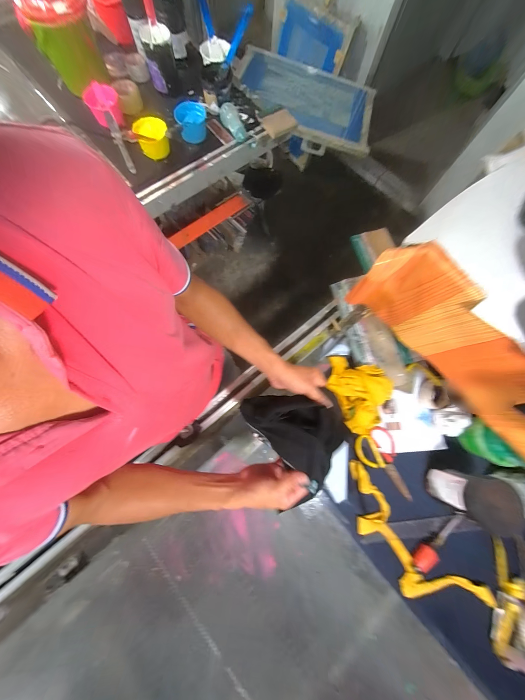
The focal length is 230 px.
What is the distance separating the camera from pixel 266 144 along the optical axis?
33.35 inches

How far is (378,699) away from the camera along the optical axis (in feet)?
1.639

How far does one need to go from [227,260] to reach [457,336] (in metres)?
1.494

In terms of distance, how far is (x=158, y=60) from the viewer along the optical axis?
769 millimetres

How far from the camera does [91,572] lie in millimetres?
538

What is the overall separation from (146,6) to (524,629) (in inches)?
75.37

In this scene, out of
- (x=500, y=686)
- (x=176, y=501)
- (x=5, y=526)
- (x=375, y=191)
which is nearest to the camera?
(x=5, y=526)

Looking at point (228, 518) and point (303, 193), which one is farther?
point (303, 193)

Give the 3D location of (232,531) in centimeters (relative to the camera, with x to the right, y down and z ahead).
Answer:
(-7.7, 46.1, 58.2)

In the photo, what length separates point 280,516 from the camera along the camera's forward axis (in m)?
0.593

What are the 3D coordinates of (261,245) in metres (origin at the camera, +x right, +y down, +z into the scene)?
(-0.008, -0.755, 1.661)

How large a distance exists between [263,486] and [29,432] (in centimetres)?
33.0

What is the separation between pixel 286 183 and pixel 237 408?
69.32 inches

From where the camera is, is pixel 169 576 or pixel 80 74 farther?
pixel 80 74

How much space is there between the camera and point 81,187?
7.01 inches

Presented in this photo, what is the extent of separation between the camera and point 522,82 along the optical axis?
1094mm

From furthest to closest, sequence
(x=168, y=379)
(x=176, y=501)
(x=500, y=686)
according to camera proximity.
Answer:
(x=500, y=686)
(x=176, y=501)
(x=168, y=379)

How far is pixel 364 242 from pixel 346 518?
2.717 feet

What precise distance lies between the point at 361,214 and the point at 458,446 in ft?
5.510

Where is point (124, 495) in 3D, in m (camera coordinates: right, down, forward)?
(-0.225, 0.236, 0.371)

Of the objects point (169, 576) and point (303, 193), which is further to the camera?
point (303, 193)

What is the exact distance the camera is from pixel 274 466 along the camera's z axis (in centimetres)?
45.7

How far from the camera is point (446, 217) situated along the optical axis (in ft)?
1.232
